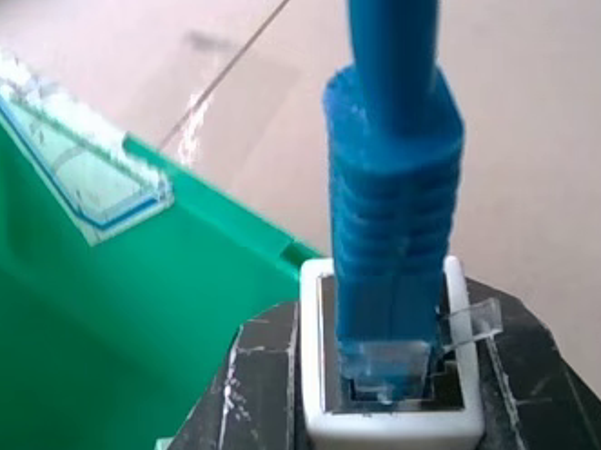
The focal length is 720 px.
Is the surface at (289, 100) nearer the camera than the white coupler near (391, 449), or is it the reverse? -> The closer one is the white coupler near (391, 449).
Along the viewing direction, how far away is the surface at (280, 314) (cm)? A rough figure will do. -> About 8 centimeters.
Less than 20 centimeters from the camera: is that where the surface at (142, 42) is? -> No
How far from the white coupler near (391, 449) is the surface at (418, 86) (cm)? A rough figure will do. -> Around 4 centimeters.
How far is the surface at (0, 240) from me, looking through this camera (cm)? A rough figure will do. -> Approximately 23 centimeters.
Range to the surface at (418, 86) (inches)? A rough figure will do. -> Looks like 2 inches.
